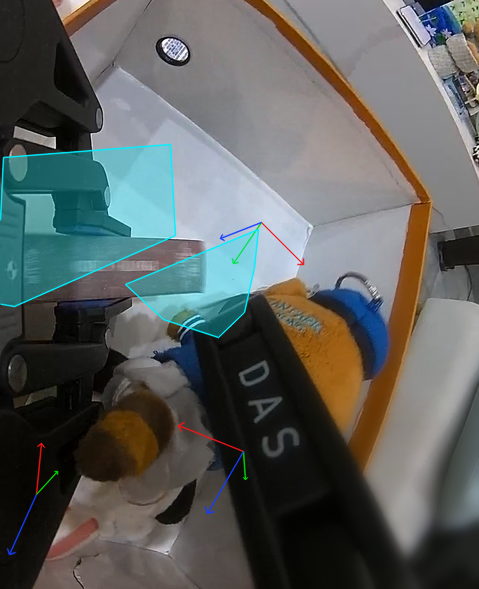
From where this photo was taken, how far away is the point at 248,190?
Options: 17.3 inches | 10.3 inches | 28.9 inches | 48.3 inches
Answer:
10.3 inches
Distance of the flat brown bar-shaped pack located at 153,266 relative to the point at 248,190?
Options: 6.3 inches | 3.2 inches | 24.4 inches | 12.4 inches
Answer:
6.3 inches
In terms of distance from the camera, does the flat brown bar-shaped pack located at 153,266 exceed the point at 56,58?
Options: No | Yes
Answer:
Yes
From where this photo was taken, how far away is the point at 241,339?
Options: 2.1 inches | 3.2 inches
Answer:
3.2 inches
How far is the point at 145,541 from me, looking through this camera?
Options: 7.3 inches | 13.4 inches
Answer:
7.3 inches
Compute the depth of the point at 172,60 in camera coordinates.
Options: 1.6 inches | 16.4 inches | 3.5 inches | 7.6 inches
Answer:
7.6 inches
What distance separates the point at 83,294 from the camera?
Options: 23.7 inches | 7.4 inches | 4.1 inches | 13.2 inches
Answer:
4.1 inches
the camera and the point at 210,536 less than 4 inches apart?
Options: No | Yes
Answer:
No
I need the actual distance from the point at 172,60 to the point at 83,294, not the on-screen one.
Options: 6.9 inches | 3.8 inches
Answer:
6.9 inches
